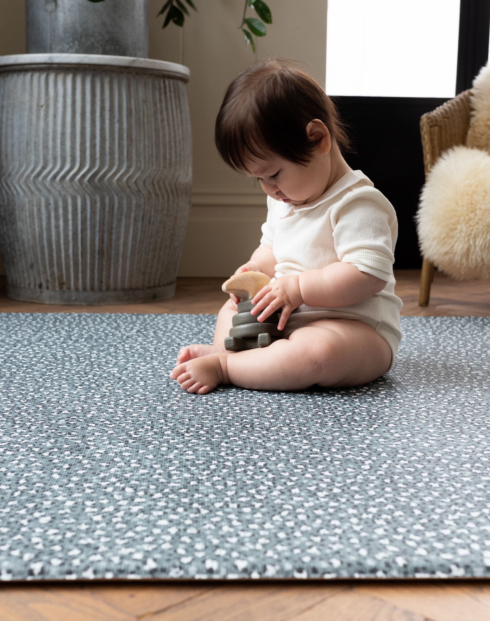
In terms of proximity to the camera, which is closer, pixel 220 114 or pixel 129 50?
pixel 220 114

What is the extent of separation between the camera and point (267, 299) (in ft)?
2.84

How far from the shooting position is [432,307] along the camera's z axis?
1631 millimetres

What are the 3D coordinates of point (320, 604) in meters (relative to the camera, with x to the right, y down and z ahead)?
(0.05, 0.21, 0.43)

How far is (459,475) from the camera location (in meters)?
0.60

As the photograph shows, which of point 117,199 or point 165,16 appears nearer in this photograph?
point 117,199

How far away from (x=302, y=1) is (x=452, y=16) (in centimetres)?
63

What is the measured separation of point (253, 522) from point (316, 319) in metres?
0.45

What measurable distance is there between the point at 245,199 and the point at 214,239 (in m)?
0.18

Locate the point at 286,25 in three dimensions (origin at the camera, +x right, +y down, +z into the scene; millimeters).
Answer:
(141, -975, 2098)

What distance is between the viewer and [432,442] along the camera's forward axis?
0.69m

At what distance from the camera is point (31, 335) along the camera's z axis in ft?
3.84

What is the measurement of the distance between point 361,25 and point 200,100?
0.72 metres

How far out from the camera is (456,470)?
2.02 ft

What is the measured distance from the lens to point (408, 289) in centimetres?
190

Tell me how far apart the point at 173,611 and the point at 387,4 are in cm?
240

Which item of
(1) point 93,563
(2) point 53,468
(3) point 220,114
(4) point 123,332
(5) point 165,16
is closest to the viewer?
(1) point 93,563

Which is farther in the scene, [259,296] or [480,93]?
[480,93]

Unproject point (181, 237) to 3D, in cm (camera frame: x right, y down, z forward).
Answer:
(-18, -21, 178)

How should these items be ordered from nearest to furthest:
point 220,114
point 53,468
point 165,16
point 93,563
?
point 93,563 < point 53,468 < point 220,114 < point 165,16

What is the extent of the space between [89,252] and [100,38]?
1.83 ft

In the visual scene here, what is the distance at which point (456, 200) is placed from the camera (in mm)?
1433

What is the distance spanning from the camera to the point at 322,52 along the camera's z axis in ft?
6.97
